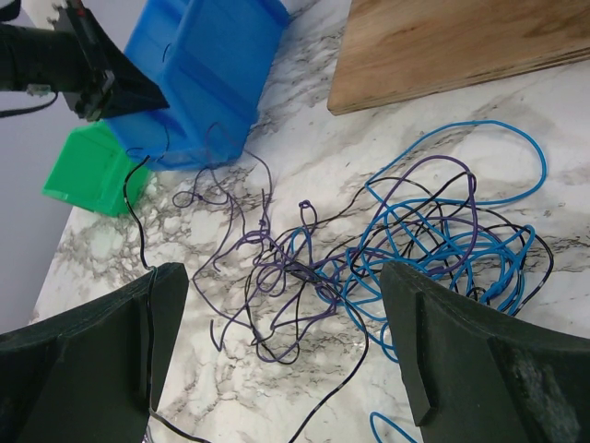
> Determine how far the end effector tips are from the blue bin at pixel (207, 51). In m, please.
0.299 metres
> Determine how far the end effector tips are from the wooden board at pixel (407, 50). In m, please.
0.225 metres
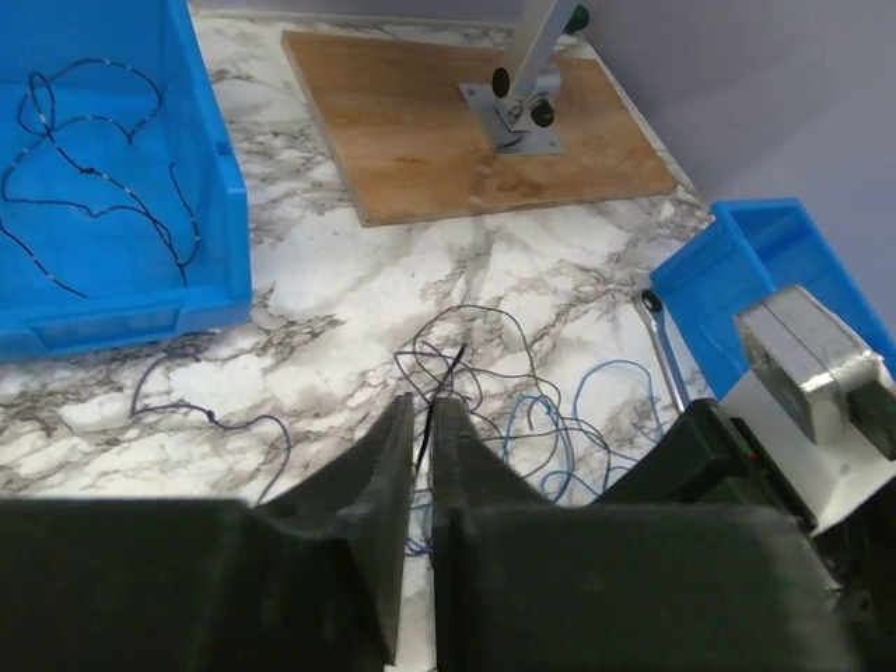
> Determine how far the end effector tips are from the wooden board at pixel (409, 146). In m, please.
0.418 metres
> Determine how far the end effector tips are from the blue bin at pixel (91, 265). In m, please.
0.312 metres
